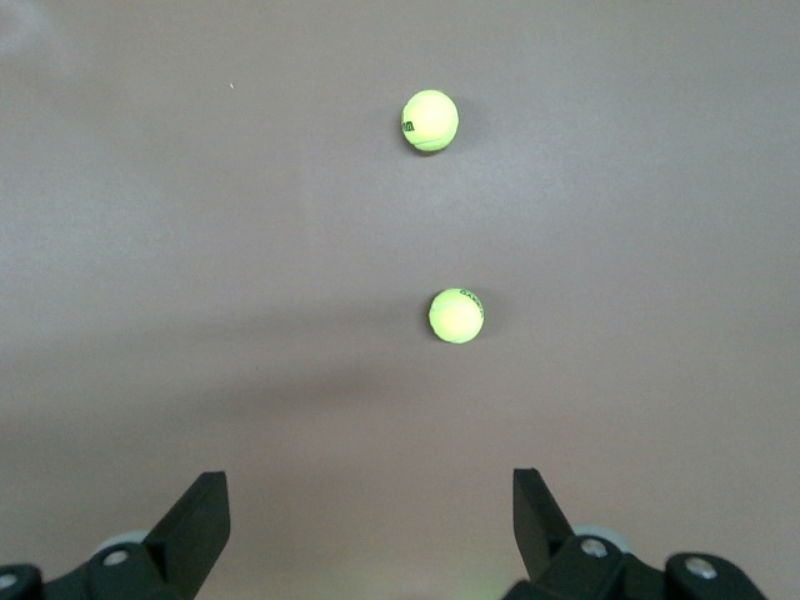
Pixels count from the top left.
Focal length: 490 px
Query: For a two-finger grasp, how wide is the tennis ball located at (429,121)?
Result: Around 6.5cm.
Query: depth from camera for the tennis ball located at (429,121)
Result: Around 54.9cm.
